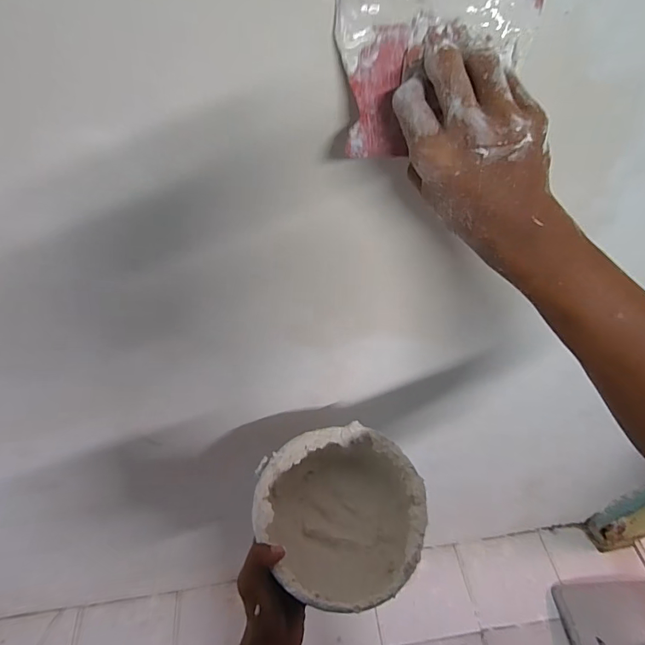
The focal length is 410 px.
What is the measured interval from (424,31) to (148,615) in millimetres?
1481

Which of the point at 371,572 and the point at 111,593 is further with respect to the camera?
the point at 111,593

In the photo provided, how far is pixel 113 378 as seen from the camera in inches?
19.11

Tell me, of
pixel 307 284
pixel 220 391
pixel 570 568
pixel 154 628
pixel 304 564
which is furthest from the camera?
pixel 570 568

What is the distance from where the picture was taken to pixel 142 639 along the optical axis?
1151 mm

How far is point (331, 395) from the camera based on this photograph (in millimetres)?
574

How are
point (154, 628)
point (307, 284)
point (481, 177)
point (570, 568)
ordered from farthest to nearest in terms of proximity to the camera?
1. point (570, 568)
2. point (154, 628)
3. point (307, 284)
4. point (481, 177)

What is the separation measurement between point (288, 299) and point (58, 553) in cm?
125.1

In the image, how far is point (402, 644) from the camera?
119.4 cm

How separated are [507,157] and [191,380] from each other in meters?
0.423

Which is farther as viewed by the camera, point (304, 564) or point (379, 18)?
point (304, 564)

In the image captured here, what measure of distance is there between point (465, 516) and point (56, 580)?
1264 mm

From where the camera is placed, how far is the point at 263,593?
39.9 centimetres

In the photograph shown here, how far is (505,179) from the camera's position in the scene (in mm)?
234

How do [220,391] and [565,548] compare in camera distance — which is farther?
[565,548]

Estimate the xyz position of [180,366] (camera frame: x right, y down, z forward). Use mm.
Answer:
(-169, 53, 494)

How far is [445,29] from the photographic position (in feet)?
0.806

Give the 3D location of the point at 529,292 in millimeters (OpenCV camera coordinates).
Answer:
(135, -19, 269)

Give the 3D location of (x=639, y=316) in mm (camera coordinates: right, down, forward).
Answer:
(192, -4, 250)

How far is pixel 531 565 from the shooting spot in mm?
1314

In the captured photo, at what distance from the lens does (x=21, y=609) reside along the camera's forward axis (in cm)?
117.8

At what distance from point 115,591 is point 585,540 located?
1.451m

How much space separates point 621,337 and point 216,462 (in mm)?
1145
